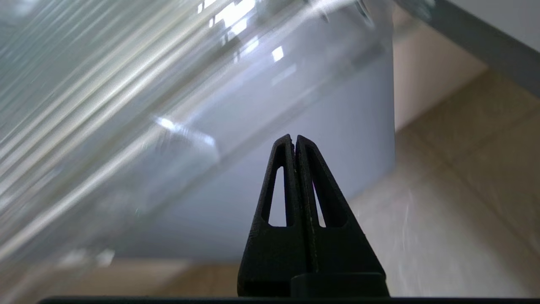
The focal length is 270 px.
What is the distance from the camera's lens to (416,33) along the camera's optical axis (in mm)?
604

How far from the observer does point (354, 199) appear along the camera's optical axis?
0.97 metres

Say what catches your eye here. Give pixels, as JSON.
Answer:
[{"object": "drawer", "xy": [126, 105]}]

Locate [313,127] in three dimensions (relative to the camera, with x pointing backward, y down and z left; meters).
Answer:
(-0.506, -0.046, -0.077)

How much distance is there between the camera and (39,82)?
301mm

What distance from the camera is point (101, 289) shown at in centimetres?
78.0

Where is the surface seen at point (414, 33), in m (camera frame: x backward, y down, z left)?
(-0.601, -0.264, -0.318)

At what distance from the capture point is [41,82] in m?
0.30

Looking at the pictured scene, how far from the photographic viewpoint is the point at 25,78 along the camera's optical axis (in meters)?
0.30

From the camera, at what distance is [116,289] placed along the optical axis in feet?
2.69

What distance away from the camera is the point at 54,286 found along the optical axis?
653mm
